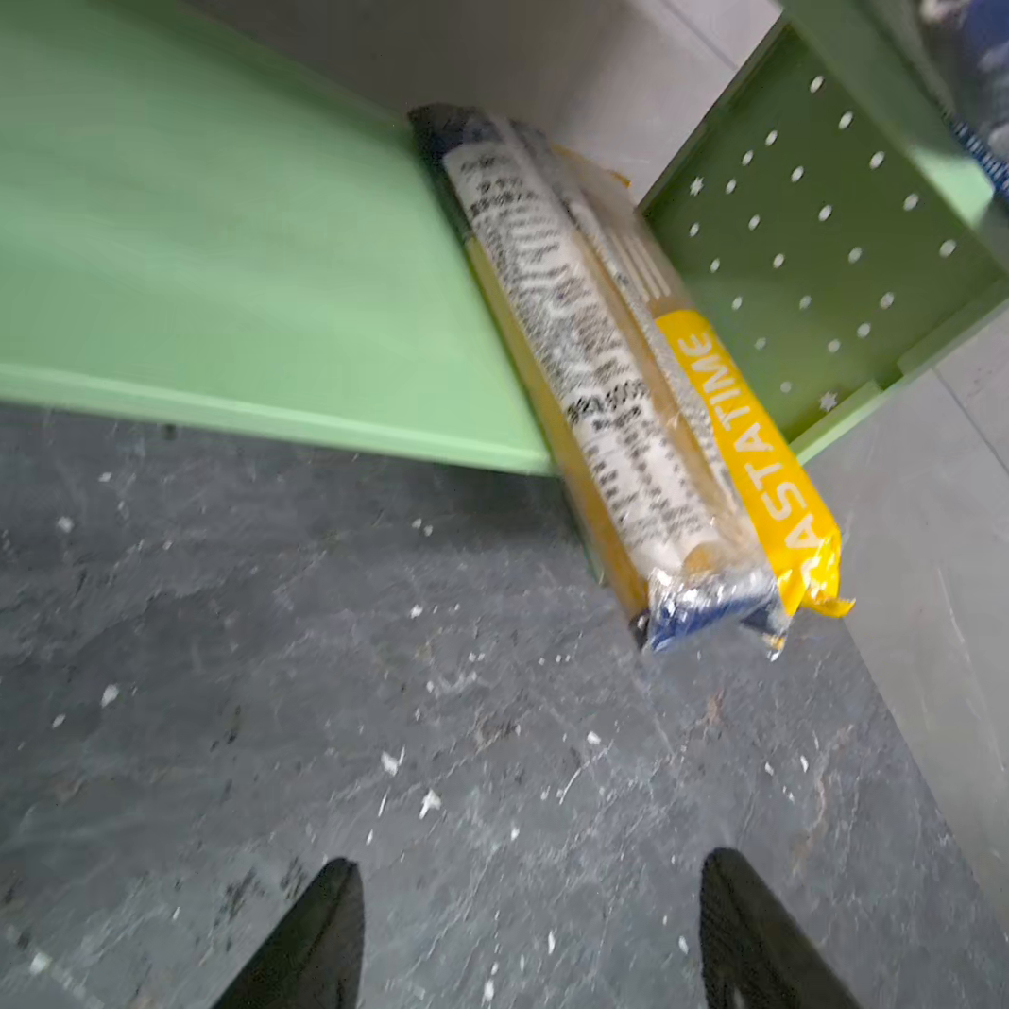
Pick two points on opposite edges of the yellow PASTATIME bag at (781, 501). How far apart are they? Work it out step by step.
Real span: about 15.0 cm
Edge pixels: (695, 310), (833, 616)
Span in pixels = sqrt((833 - 695)^2 + (616 - 310)^2) = 336 px
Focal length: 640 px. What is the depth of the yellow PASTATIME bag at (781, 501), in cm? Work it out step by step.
Depth = focal length * real span / span in pixels = 640 * 15.0 / 336 = 28.6 cm
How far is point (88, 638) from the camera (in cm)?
23.7
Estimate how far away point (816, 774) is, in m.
0.479
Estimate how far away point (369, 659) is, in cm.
30.2
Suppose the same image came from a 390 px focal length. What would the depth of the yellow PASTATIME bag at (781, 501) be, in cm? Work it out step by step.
Depth = focal length * real span / span in pixels = 390 * 15.0 / 336 = 17.4 cm
